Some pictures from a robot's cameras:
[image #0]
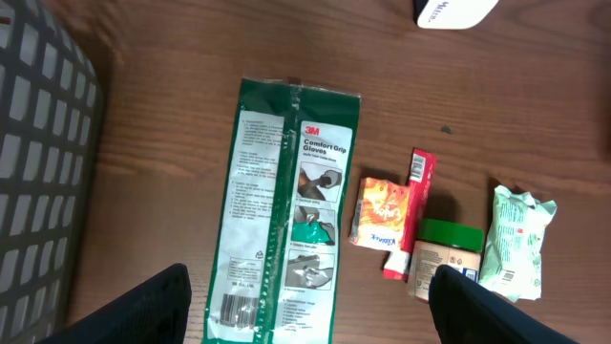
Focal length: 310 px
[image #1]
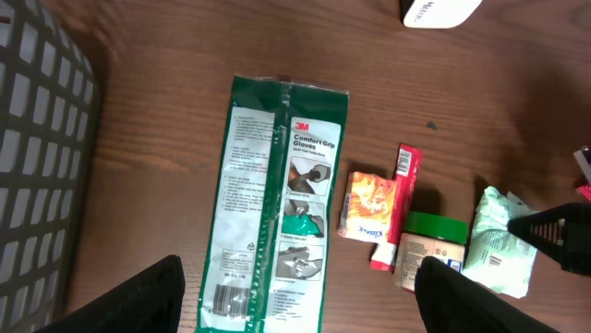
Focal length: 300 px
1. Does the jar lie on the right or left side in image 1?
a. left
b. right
b.
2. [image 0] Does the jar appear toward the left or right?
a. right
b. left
a.
